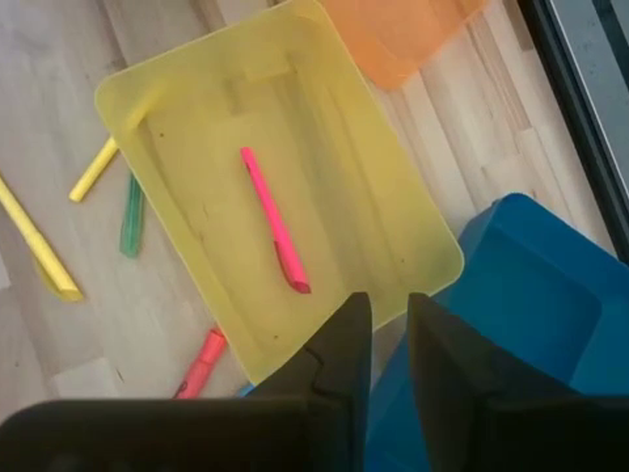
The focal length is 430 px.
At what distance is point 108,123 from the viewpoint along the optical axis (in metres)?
0.324

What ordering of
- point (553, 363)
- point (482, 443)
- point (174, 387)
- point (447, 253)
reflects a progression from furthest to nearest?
point (553, 363) → point (174, 387) → point (447, 253) → point (482, 443)

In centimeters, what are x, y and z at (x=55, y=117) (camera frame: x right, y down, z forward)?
(-21.5, -9.9, 37.4)

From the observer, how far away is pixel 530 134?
0.415 m

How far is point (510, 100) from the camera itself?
41.7cm

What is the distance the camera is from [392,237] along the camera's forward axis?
0.389 m

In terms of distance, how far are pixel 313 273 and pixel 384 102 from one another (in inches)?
6.94

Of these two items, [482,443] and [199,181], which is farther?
[199,181]

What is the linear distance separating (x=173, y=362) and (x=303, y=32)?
0.297m

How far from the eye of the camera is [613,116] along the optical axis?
1.381 meters

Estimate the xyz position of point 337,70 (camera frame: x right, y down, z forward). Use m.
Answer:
(0.020, -0.142, 0.363)

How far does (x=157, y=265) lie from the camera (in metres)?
0.369

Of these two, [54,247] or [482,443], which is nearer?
[482,443]

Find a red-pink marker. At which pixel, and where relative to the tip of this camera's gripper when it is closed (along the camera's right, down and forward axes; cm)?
[273, 216], offset (-5.5, -3.6, 26.6)

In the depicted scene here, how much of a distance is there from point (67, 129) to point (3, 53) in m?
0.081

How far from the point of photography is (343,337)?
77 millimetres

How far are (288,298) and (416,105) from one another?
0.220 meters

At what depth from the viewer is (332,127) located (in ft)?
1.292
